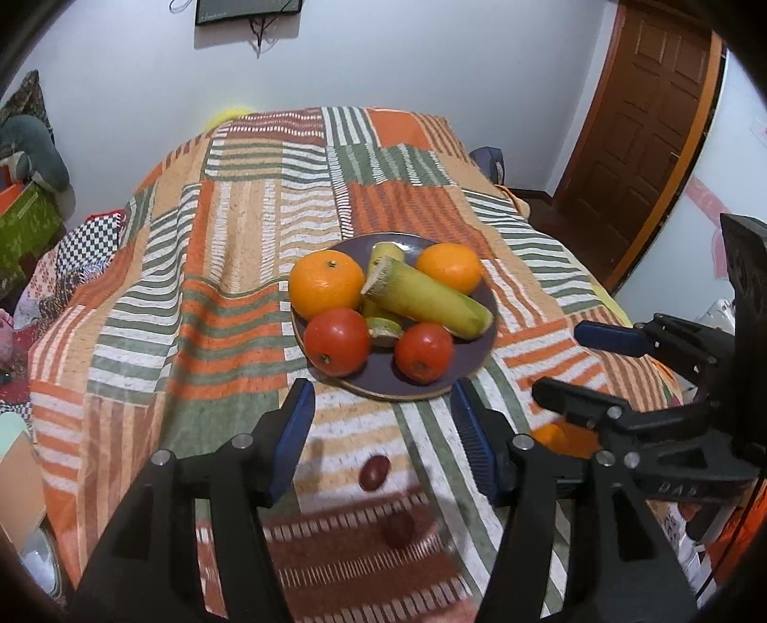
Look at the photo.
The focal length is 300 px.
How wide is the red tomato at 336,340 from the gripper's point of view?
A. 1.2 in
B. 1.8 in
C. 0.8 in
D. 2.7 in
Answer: B
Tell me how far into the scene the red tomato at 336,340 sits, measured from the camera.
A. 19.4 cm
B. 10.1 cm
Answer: A
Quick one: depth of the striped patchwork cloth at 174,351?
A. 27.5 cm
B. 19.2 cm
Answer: B
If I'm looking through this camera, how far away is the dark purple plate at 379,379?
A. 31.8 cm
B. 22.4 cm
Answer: B
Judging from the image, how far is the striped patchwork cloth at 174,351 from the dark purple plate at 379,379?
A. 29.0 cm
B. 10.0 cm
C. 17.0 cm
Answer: C
